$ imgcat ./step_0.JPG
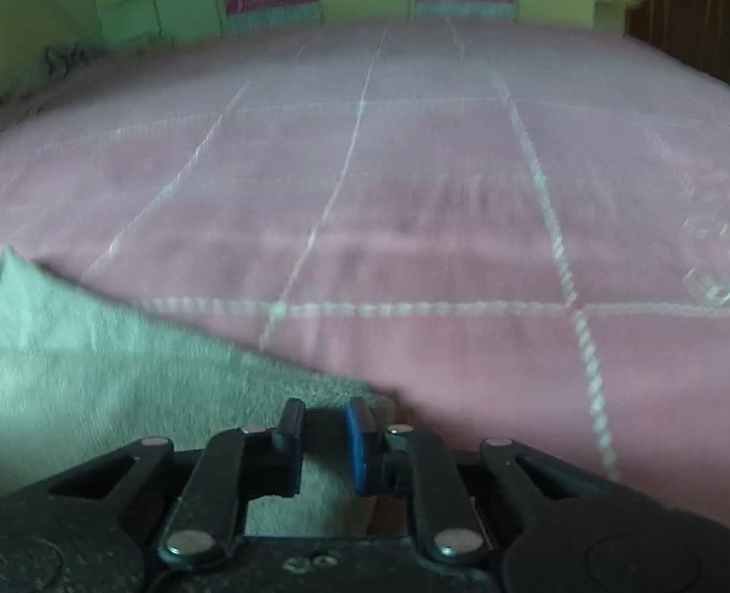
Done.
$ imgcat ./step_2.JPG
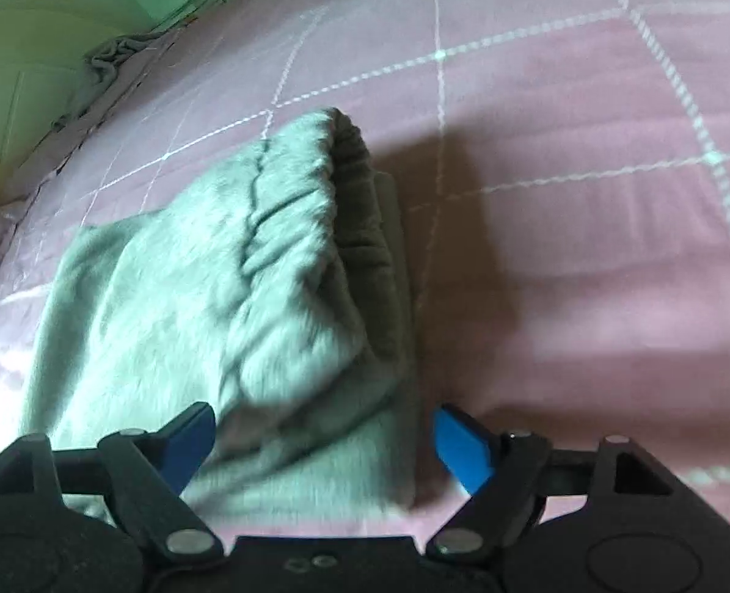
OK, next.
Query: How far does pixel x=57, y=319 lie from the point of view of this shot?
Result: Approximately 27.5 cm.
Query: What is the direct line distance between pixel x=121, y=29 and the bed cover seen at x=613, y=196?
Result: Approximately 196.6 cm.
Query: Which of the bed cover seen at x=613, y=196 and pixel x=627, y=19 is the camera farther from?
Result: Pixel x=627, y=19.
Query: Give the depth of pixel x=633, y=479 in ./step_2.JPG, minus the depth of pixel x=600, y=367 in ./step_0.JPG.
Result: -9.6 cm.
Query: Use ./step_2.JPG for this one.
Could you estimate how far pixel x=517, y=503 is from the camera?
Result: Approximately 6.9 cm.
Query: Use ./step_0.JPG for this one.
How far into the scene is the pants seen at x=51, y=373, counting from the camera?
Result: Approximately 17.1 cm.
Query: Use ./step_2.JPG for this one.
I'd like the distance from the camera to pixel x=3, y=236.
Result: Approximately 71.7 cm.
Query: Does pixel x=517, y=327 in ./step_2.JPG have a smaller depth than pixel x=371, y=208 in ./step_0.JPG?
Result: Yep.
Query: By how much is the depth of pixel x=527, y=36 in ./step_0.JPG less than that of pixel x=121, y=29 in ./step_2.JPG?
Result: 71.0 cm.
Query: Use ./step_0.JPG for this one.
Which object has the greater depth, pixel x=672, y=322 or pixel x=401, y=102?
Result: Pixel x=401, y=102.
